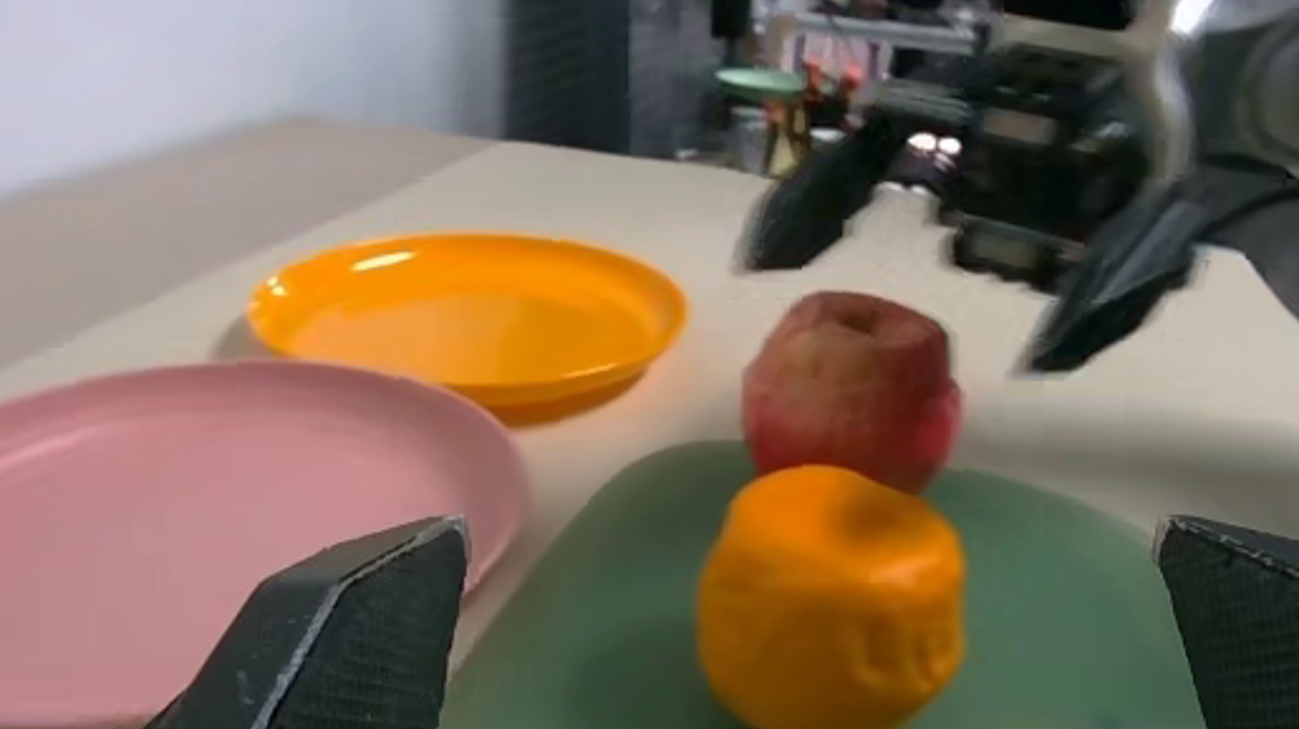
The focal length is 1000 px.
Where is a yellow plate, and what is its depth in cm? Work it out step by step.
Location: (515, 321)
Edge pixels: (250, 321), (682, 321)
Apparent size = 682 - 250 = 432 px
Real size ≈ 19.0 cm
Depth = focal length · real size / apparent size = 1000 · 19.0 / 432 = 44.0 cm
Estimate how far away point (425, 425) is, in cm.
35.3
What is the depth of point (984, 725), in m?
0.26
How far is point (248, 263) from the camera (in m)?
0.54
